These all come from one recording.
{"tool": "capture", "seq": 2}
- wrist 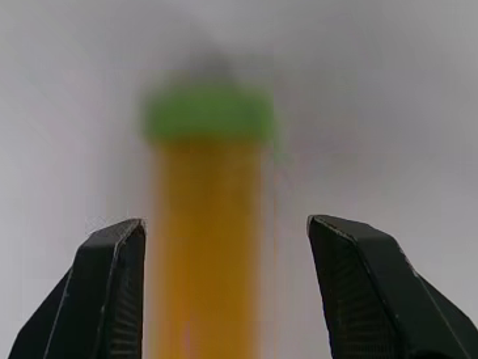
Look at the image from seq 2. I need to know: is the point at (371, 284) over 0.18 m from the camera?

No.

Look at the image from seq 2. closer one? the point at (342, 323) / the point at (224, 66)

The point at (342, 323).

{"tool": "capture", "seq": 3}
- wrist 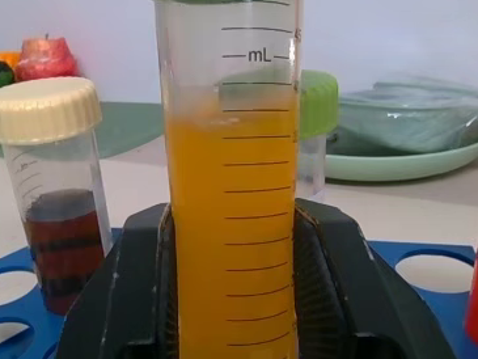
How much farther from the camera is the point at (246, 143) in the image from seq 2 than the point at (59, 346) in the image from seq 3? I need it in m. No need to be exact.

0.08 m.

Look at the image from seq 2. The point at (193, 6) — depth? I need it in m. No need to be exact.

Around 0.15 m.

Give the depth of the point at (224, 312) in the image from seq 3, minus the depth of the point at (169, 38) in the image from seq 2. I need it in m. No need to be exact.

-0.05 m.

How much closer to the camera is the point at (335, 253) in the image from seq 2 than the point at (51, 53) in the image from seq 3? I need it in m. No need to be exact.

0.55 m.

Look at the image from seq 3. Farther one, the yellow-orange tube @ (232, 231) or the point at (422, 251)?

The point at (422, 251).

